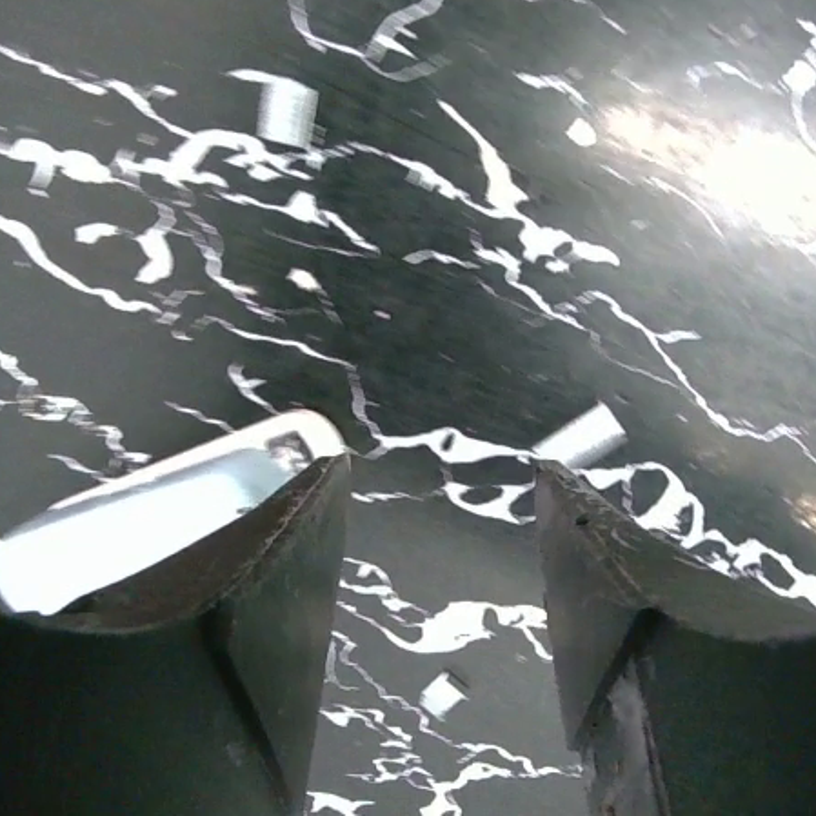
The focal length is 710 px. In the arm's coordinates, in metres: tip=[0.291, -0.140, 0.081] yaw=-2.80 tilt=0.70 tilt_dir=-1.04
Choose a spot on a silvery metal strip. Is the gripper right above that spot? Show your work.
Silvery metal strip: pixel (137, 522)
Where the gripper would land: (475, 410)
Gap right in the picture ≈ -0.082 m
Gap up in the picture ≈ -0.023 m
Picture right, in the arm's axes = (cos(yaw), sin(yaw)) = (cos(-2.80), sin(-2.80)) = (-0.942, -0.335)
Picture up, in the arm's axes = (-sin(yaw), cos(yaw)) = (0.335, -0.942)
Move = gap right × picture right + gap up × picture up = -0.082 × (-0.942, -0.335) + (-0.023) × (0.335, -0.942) = (0.070, 0.049) m
Target = tip + move = (0.291, -0.140) + (0.070, 0.049) = (0.361, -0.091) m
Length of the move = √(0.070² + 0.049²) = 0.085 m
Lined up (within 0.02 m)? 0.085 ≥ 0.02, so no
